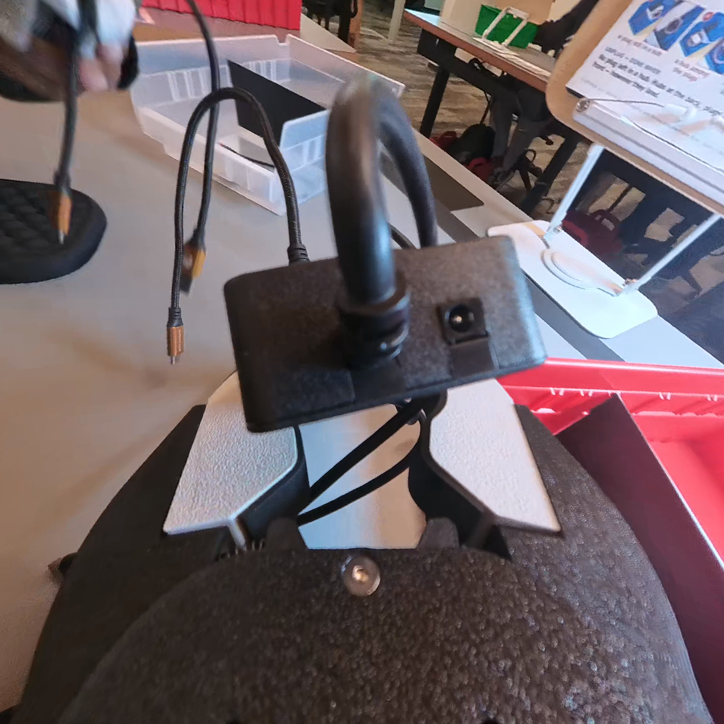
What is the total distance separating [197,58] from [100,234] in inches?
10.79

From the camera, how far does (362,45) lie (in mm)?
3960

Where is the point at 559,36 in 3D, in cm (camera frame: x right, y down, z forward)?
(111.2, -183.2, 170.7)

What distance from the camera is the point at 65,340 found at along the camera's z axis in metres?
0.232

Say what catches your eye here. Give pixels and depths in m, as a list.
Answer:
- tabletop (98,391): 0.215 m
- red bin (646,391): 0.212 m

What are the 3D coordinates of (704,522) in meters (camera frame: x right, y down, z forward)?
(0.287, 0.134, 0.254)

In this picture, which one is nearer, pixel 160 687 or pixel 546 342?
pixel 160 687

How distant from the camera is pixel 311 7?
2.717 meters

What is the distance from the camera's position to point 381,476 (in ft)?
0.570

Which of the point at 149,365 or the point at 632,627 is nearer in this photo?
the point at 632,627

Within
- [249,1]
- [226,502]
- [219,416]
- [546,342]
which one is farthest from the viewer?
[249,1]

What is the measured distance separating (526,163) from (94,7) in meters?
2.706

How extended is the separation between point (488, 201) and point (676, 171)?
0.874ft

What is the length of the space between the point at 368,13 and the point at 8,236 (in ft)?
21.756

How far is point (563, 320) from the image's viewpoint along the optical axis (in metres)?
0.375

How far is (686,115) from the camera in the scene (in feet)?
0.929

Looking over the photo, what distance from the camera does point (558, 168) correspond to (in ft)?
5.423

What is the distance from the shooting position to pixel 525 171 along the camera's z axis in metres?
2.195
